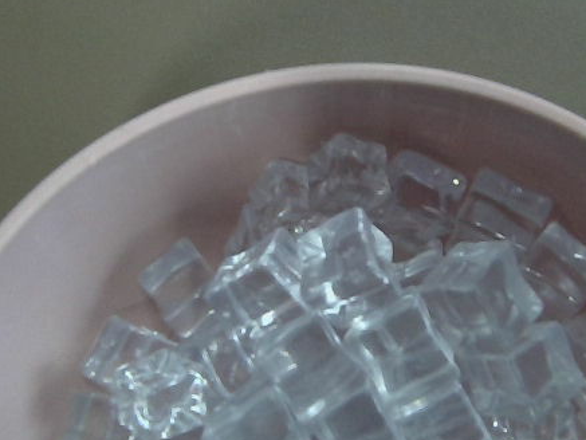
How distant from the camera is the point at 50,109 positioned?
0.230m

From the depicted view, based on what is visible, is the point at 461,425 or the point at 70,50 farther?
the point at 70,50

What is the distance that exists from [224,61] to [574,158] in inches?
5.17

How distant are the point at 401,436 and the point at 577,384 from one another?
0.171ft

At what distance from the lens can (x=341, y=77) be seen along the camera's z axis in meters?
0.127

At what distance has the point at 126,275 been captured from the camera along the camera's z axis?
0.631 feet

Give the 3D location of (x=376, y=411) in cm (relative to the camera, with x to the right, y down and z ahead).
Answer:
(2.3, 5.3, 17.0)

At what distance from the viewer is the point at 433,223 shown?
0.585 feet

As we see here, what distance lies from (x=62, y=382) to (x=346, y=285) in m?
0.088

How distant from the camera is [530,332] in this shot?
16.8 cm

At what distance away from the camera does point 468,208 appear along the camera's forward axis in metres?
0.176

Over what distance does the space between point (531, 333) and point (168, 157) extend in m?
0.108

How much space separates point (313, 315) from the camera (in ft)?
0.560

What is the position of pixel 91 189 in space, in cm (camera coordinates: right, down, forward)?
(-4.4, -0.7, 14.0)

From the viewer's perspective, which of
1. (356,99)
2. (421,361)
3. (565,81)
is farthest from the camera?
(565,81)

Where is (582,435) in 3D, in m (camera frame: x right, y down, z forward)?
(0.083, 0.062, 0.172)

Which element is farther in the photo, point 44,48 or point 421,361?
point 44,48

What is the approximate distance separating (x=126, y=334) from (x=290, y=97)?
0.097 metres

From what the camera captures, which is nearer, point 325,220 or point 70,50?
point 325,220

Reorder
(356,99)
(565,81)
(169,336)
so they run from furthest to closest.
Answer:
(565,81) > (169,336) > (356,99)

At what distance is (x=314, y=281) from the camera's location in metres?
0.173

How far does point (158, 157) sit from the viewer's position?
0.144m

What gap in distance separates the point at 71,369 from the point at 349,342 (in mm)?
83
